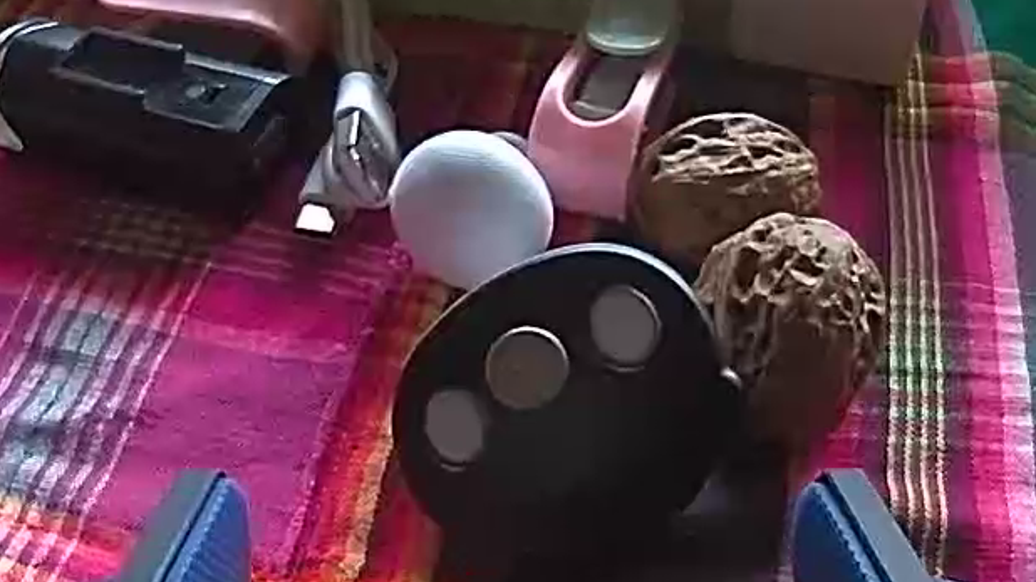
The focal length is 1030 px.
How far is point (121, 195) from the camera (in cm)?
18.7
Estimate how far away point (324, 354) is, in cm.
16.0
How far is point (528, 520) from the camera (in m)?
0.131
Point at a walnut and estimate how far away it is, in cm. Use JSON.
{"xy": [793, 291], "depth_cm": 13.2}
